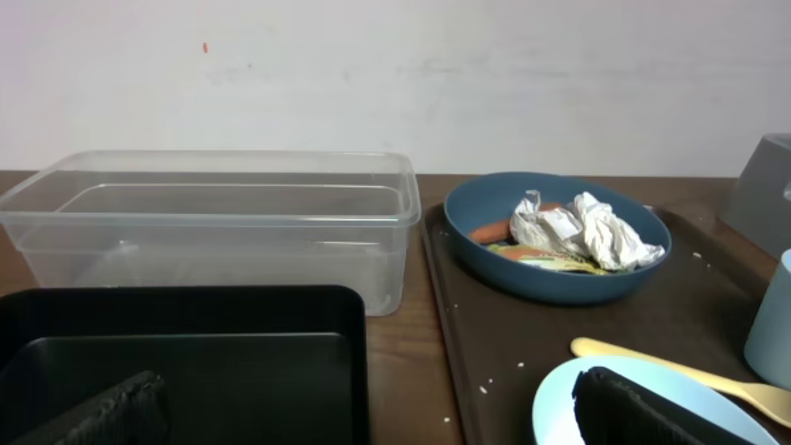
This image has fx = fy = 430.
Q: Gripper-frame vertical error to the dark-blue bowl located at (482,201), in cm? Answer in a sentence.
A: You'd move 10.1 centimetres down.
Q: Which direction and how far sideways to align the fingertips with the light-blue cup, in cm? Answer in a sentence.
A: My estimate is 27.1 centimetres to the right.
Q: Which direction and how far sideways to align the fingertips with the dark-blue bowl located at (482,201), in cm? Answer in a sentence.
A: My estimate is 12.5 centimetres to the right.
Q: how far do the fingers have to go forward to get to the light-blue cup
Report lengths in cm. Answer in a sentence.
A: It's 15.9 centimetres.
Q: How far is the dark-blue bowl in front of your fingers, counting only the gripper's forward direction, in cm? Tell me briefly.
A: About 38.0 centimetres.
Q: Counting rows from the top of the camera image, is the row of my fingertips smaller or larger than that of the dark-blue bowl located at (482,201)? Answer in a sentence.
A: The row number is larger for the fingertips.
